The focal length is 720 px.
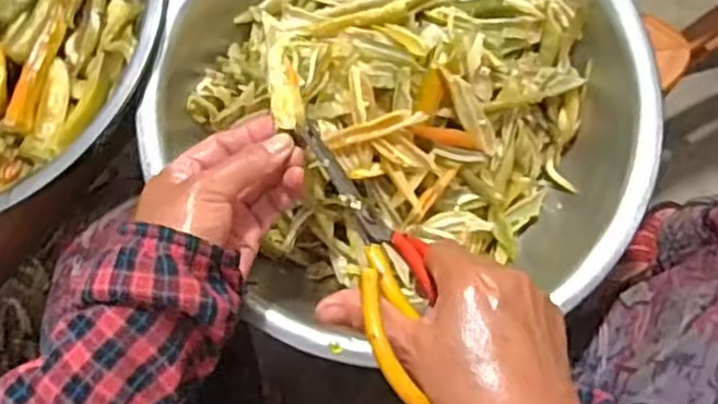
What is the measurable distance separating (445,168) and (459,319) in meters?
0.17

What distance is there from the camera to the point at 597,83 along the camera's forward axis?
1.775ft

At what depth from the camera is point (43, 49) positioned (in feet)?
1.87

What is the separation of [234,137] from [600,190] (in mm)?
272

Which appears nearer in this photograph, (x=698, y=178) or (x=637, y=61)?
(x=637, y=61)

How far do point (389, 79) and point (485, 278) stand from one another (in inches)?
6.90

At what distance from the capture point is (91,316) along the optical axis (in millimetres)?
353

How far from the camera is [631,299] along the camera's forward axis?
0.52 meters

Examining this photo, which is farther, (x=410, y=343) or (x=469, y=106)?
(x=469, y=106)

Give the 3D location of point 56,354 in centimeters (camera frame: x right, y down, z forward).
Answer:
(-14.8, 7.4, 34.8)

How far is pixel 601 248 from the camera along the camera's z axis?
49.0 cm

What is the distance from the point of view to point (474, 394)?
13.78 inches

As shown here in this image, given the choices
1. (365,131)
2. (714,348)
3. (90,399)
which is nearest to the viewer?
(90,399)

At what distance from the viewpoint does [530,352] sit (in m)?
0.36

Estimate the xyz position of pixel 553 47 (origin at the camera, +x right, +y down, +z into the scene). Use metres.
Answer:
(0.148, -0.118, 0.547)

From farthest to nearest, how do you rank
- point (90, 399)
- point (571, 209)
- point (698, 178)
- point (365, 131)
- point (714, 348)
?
point (698, 178)
point (571, 209)
point (365, 131)
point (714, 348)
point (90, 399)

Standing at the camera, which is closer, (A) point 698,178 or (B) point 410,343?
(B) point 410,343

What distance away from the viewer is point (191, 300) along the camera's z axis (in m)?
0.35

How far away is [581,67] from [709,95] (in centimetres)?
55.9

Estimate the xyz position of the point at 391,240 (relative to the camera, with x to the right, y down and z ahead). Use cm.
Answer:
(1.9, 2.2, 41.9)

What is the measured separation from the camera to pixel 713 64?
1077mm

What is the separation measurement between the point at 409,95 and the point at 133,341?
0.805ft
